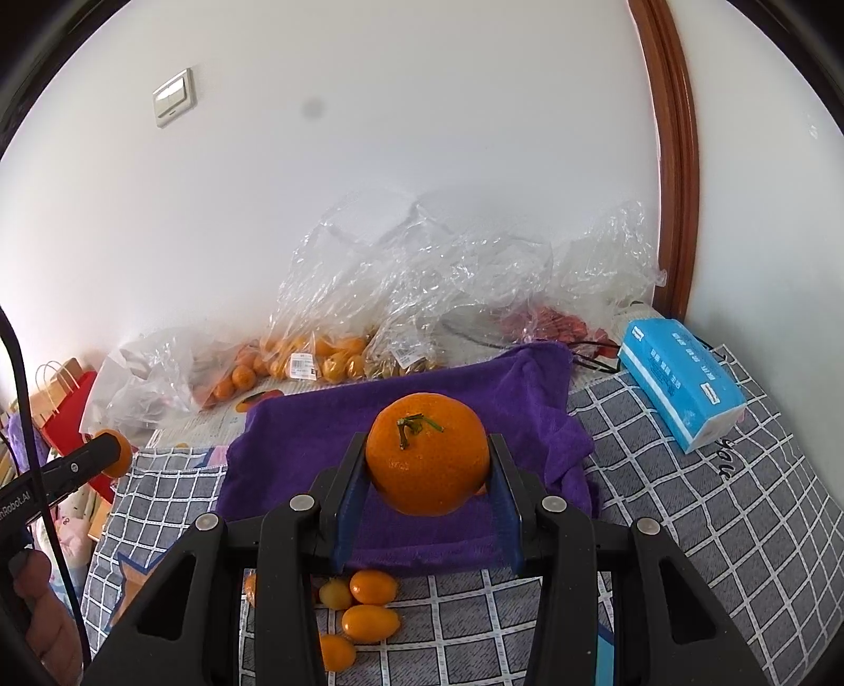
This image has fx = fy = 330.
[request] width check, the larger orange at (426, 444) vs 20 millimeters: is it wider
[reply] yes
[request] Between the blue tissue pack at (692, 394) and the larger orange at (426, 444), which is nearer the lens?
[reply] larger orange
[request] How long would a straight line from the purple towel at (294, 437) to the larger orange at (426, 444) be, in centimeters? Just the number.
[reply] 31.2
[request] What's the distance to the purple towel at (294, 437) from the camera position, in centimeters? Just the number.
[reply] 35.3
